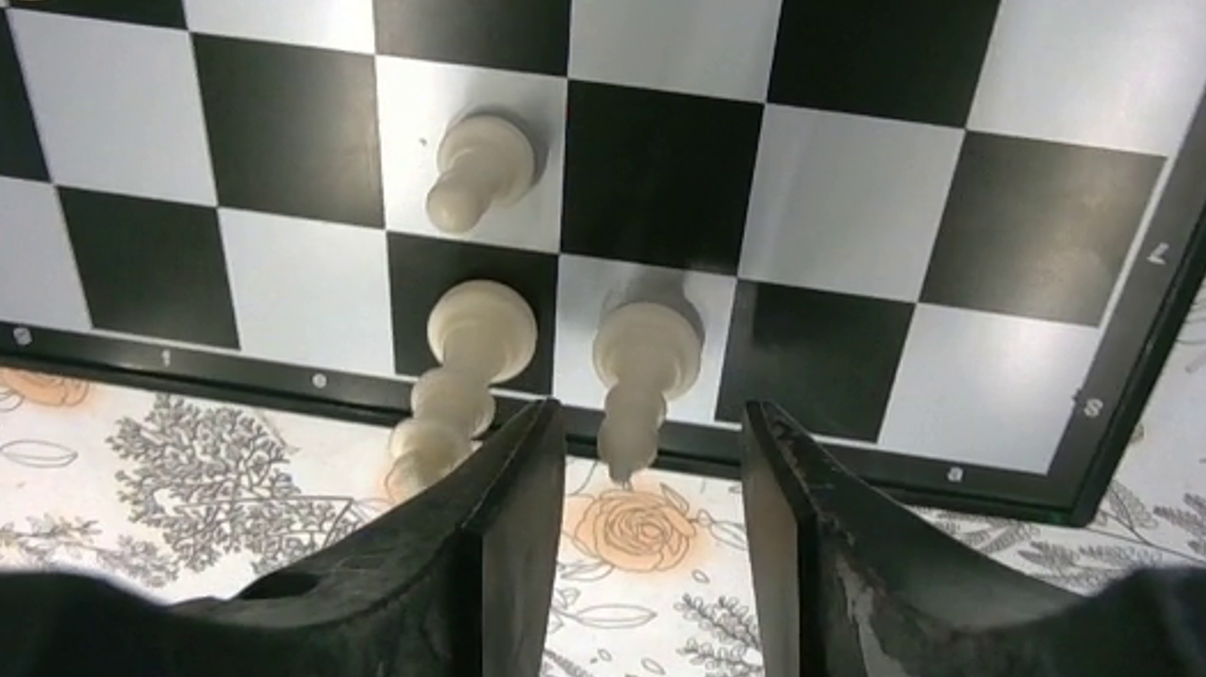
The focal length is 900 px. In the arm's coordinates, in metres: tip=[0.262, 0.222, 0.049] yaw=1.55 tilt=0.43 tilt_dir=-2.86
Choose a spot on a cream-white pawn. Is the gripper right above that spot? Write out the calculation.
Cream-white pawn: pixel (651, 347)
Spot straight below the gripper: (646, 429)
Offset right in the picture ≈ -0.001 m
Offset up in the picture ≈ 0.008 m
Picture right, in the arm's axes = (cos(yaw), sin(yaw)) = (cos(1.55), sin(1.55)) = (0.021, 1.000)
Picture up, in the arm's axes = (-sin(yaw), cos(yaw)) = (-1.000, 0.021)
Move = offset right × picture right + offset up × picture up = -0.001 × (0.021, 1.000) + 0.008 × (-1.000, 0.021) = (-0.008, -0.001) m
Target = tip + move = (0.262, 0.222) + (-0.008, -0.001) = (0.254, 0.221) m
Distance to move = √((-0.008)² + (-0.001)²) = 0.008 m
Lined up (within 0.02 m)? 0.008 < 0.02, so yes
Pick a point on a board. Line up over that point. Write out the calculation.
Board: pixel (880, 67)
Spot straight below the gripper: (646, 429)
Offset right in the picture ≈ 0.034 m
Offset up in the picture ≈ 0.056 m
Picture right, in the arm's axes = (cos(yaw), sin(yaw)) = (cos(1.55), sin(1.55)) = (0.021, 1.000)
Picture up, in the arm's axes = (-sin(yaw), cos(yaw)) = (-1.000, 0.021)
Move = offset right × picture right + offset up × picture up = 0.034 × (0.021, 1.000) + 0.056 × (-1.000, 0.021) = (-0.055, 0.035) m
Target = tip + move = (0.262, 0.222) + (-0.055, 0.035) = (0.207, 0.257) m
Distance to move = √((-0.055)² + 0.035²) = 0.065 m
Lined up already (within 0.02 m)? 0.065 ≥ 0.02, so no
